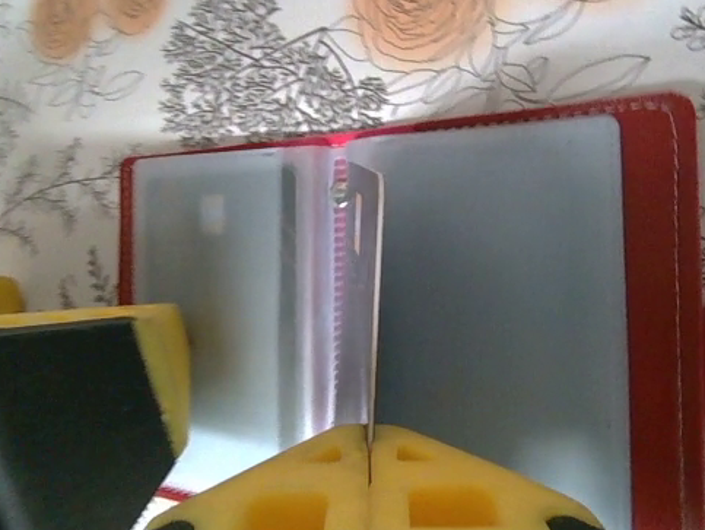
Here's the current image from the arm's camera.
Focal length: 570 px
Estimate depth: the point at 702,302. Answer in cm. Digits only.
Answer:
10.8
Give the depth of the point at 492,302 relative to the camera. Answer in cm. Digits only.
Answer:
12.6
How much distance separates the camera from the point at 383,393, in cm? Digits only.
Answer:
13.9
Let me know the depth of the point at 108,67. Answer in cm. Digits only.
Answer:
19.5
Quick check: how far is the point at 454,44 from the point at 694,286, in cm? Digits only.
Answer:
7.4
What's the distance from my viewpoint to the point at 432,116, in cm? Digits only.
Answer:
13.5
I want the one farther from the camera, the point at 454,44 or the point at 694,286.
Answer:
point at 454,44
